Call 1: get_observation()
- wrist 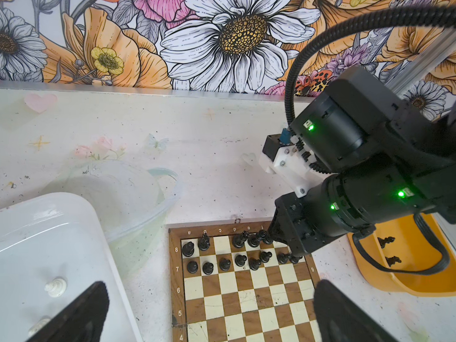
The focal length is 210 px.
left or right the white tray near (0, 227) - left
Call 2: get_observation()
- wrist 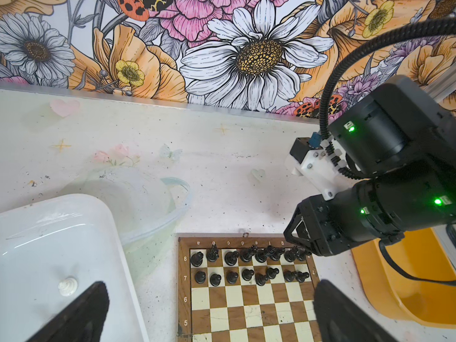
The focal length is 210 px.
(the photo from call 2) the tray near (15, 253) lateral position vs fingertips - 25.7 cm to the left
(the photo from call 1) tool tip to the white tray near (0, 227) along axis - 14.6 cm
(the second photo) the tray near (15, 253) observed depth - 28.0 cm
